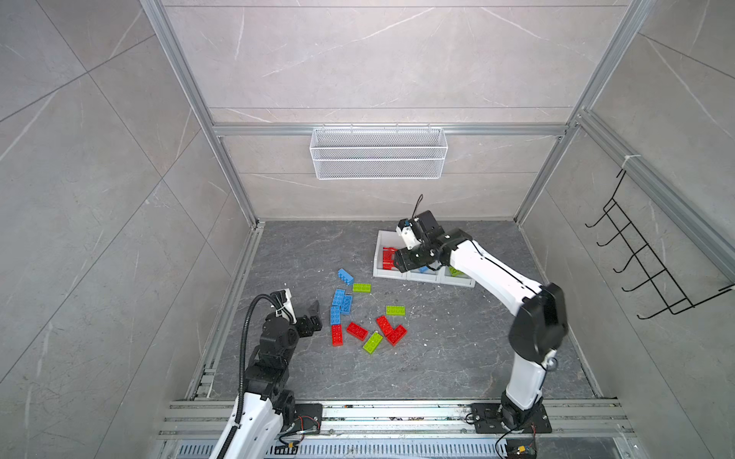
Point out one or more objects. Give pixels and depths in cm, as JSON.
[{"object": "red lego brick small", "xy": [358, 332], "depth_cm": 89.1}, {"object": "red lego brick upright", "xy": [337, 331], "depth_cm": 89.4}, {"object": "blue lego brick", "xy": [335, 310], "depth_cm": 93.9}, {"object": "blue lego brick", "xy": [347, 278], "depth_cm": 101.1}, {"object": "red lego brick", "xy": [396, 334], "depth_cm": 88.7}, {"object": "black corrugated cable hose", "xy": [267, 295], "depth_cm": 62.6}]
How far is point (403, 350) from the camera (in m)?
0.875
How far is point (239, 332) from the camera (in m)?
0.916
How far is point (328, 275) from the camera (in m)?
1.053
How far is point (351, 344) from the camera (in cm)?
88.7
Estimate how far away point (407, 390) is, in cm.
80.4
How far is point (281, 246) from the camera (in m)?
1.145
